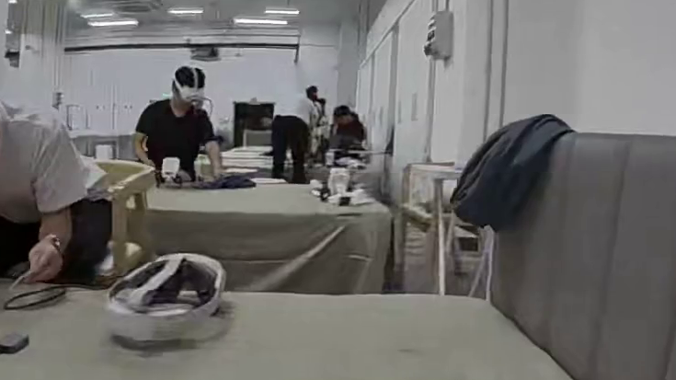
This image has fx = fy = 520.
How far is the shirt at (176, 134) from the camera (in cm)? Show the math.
Real size ~ 44.2 cm
Opposite edges: (147, 148), (210, 120)
Size in pixels = sqrt((210 - 147)**2 + (148 - 120)**2) = 69 px
Distance = focal length * real size / size in pixels = 520 * 44.2 / 69 = 333.1 cm
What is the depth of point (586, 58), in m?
3.05
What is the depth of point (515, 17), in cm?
357.3
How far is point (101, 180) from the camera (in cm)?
138.5
